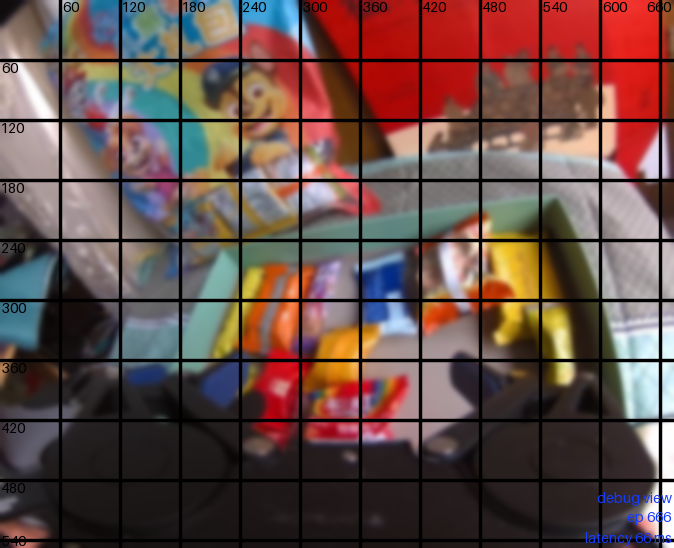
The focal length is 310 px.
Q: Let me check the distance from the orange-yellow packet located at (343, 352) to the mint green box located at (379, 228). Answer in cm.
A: 12.8
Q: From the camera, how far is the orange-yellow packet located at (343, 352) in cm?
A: 25.3
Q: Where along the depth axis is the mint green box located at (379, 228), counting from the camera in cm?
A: 30.7
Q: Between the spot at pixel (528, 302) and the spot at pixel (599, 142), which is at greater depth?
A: spot at pixel (599, 142)
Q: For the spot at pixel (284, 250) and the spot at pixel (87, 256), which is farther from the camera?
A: spot at pixel (87, 256)
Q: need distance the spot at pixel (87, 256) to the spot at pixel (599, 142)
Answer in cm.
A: 92.1
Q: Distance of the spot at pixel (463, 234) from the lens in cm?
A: 25.0
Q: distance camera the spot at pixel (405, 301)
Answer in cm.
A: 27.9
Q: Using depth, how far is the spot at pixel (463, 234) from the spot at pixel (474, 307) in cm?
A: 6.2
